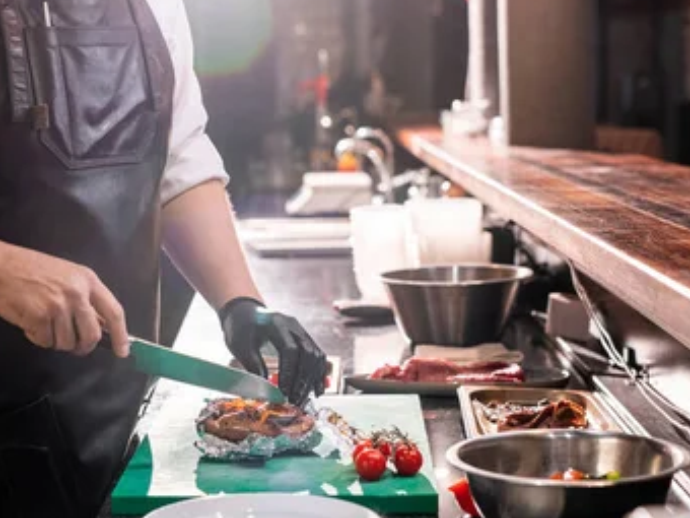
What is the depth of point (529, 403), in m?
2.285
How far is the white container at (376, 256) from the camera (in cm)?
348.4
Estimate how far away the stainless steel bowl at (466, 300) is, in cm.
294.5
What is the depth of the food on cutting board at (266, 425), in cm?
202.9
